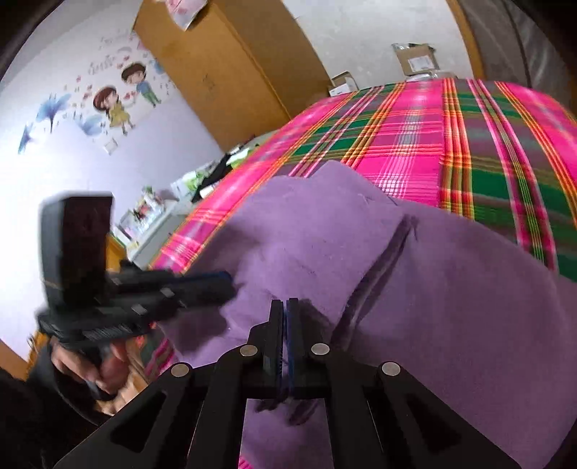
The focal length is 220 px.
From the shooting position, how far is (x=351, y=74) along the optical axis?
3.477 feet

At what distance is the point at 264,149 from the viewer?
46.7 cm

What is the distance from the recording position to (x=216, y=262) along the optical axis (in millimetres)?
200

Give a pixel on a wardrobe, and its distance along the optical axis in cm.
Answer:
(224,65), 87.4 cm

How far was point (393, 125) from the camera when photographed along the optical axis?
0.883 ft

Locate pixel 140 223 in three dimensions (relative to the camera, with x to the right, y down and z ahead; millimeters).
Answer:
(-877, -149, 1118)

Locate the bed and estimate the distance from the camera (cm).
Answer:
[414,144], 21.4 cm

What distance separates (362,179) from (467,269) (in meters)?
0.114

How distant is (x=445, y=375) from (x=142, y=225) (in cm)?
139.0

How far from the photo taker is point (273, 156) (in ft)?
1.311

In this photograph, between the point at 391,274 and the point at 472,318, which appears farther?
the point at 391,274

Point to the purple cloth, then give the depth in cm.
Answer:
[432, 288], 10.2 cm

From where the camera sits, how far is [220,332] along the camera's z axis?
5.82 inches

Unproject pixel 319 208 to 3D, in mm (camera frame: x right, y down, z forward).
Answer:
(25, -31, 170)

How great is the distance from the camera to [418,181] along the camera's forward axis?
0.174m

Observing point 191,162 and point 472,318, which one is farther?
point 191,162

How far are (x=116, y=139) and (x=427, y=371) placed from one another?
5.863 ft

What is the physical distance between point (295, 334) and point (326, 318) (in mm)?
37

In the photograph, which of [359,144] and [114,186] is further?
[114,186]

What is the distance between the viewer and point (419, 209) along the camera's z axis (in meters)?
0.139
